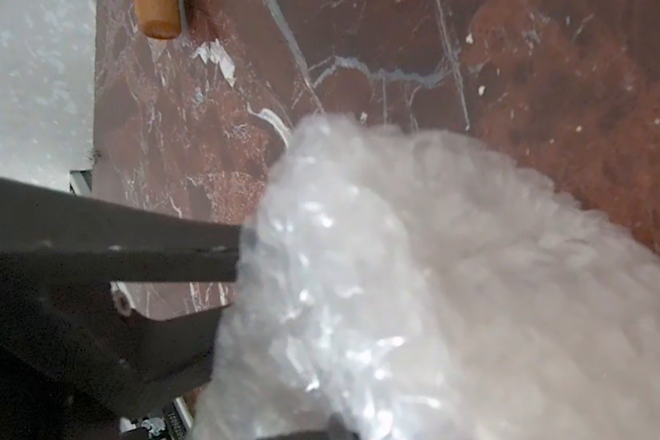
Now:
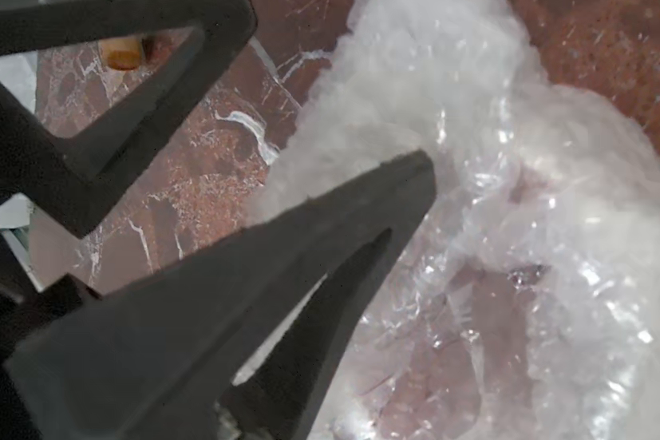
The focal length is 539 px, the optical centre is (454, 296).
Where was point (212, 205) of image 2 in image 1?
[241, 206]
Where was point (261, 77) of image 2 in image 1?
[292, 75]
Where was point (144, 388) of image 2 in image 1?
moved
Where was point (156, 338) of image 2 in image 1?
moved
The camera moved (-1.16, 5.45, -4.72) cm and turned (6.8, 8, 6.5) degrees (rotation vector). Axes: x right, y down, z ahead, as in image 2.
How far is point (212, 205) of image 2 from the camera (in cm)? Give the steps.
In image 1: (241, 206)
Lens distortion: small
With the camera's turn undone = (241, 206) rotated by (-6.8, -8, -6.5) degrees = (145, 297)
Shift in y = 297 - 205 = 92 px
Pixels from centre = 297 - 296 = 1 px
Depth = (focal length · move down - pixels from centre · move ahead) / shift = (539 · 5.45 - 1 · (-4.72)) / 92 = (2937.55 - (-4.72)) / 92 = 2942.27 / 92 = 32.0 cm
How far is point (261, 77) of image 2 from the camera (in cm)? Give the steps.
In image 1: (292, 75)
Lens distortion: small, but non-square pixels can throw off triangulation
Estimated depth ≈ 28.2 cm
